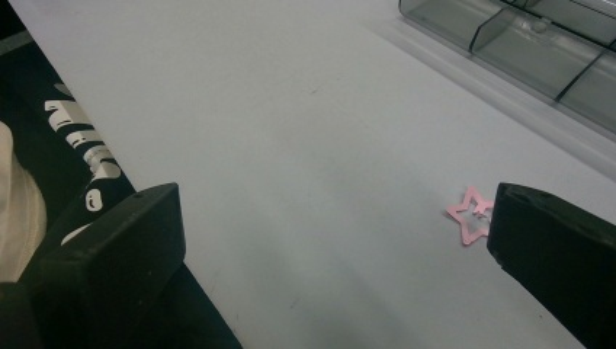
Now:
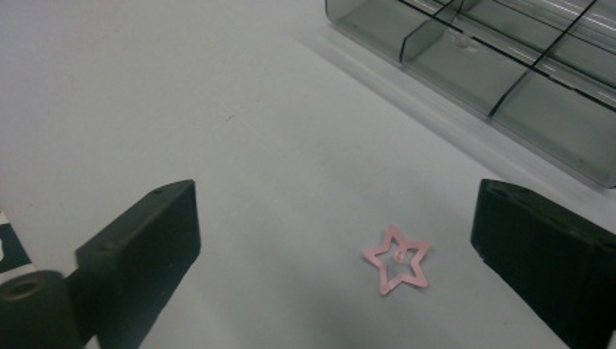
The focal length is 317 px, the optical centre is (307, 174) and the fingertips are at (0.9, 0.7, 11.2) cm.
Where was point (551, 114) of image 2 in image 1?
out of view
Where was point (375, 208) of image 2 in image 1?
[453, 173]
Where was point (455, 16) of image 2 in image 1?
[519, 13]
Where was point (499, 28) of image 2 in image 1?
[561, 23]
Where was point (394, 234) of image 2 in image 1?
[473, 195]
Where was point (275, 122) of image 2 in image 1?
[355, 98]
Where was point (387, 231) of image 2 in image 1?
[466, 192]
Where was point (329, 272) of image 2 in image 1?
[415, 224]
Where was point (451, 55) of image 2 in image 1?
[518, 46]
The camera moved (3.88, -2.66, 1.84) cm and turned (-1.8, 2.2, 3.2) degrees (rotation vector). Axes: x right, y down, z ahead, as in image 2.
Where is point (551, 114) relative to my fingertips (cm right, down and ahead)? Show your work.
Same point in image 1: out of view, so can't triangulate
Estimated depth ≈ 17.1 cm
Right of the camera ≈ 13.3 cm
Down from the camera ≈ -3.3 cm
From the fingertips = (right, down, depth) - fingertips = (13.3, -3.3, 17.1) - (0.9, 0.7, 11.2) = (12.4, -4.0, 5.9) cm
If I closed now, would that point be between the fingertips? no
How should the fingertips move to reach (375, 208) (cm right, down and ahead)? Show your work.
Same point in image 1: (453, 173)
Lens distortion: small
Without the rotation = (453, 173) rotated by (1.8, -2.2, -3.2) degrees = (438, 155)
Parallax in x = 438 - 375 = 63 px
Pixels from centre = 438 - 307 = 131 px
Depth = (focal length · move right - pixels from centre · move ahead) / parallax = (317 · 3.88 - 131 · 1.84) / 63 = (1229.96 - 241.04) / 63 = 988.92 / 63 = 15.7 cm
Right of the camera = (x - centre x) · depth / focal length = (375 - 307) · 15.7 / 317 = 3.4 cm
Down from the camera = (y - centre y) · depth / focal length = (208 - 174) · 15.7 / 317 = 1.7 cm
From the fingertips = (right, down, depth) - fingertips = (3.4, 1.7, 15.7) - (0.9, 0.7, 11.2) = (2.5, 1.0, 4.5) cm
If I closed now, would that point be between the fingertips? no
